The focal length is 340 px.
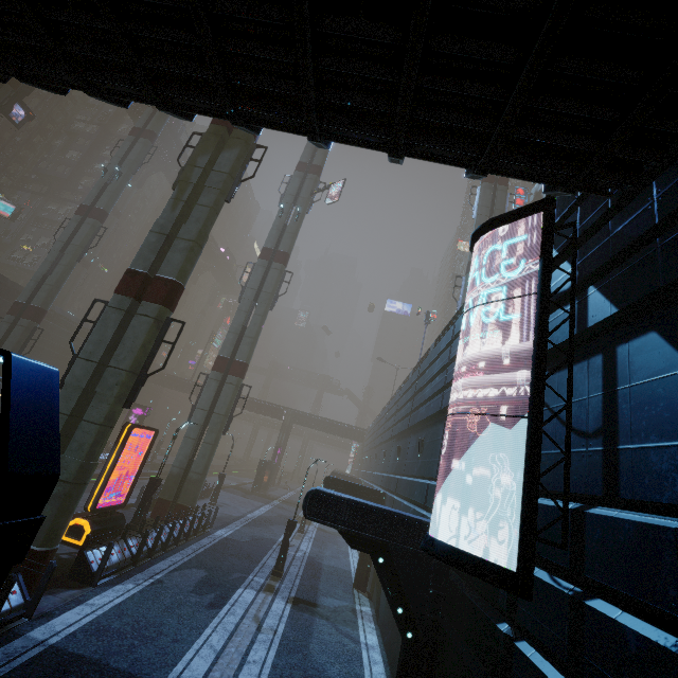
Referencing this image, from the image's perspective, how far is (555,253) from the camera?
6531mm

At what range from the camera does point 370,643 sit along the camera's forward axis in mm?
12445

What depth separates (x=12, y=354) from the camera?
76.2 inches

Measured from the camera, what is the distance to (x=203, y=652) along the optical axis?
30.5 ft

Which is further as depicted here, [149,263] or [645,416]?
[149,263]

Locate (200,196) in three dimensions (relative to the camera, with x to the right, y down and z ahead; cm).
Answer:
(-573, -590, 1405)

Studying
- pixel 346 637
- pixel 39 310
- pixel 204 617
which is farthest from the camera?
pixel 39 310

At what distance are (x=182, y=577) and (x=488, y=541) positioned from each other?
12493 mm

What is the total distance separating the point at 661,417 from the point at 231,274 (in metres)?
81.0

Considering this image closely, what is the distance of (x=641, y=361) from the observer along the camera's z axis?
412cm

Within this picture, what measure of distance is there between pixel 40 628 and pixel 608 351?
44.8ft

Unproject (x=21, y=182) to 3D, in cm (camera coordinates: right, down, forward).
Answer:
(-4984, -2454, 5325)

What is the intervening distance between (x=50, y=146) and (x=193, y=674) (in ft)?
249

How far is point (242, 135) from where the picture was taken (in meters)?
15.2

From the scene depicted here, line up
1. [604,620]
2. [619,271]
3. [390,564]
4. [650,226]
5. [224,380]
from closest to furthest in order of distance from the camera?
[604,620]
[650,226]
[619,271]
[390,564]
[224,380]

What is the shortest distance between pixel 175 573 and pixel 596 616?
15016 mm

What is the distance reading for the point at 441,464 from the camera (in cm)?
1110

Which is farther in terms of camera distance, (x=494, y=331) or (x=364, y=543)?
(x=494, y=331)

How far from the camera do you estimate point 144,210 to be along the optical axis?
212ft

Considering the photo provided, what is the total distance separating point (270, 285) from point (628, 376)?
22628mm

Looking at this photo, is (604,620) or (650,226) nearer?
(604,620)

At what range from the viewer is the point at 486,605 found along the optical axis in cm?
595

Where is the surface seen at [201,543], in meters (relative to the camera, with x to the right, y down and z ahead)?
(-7.22, 10.79, 17.84)
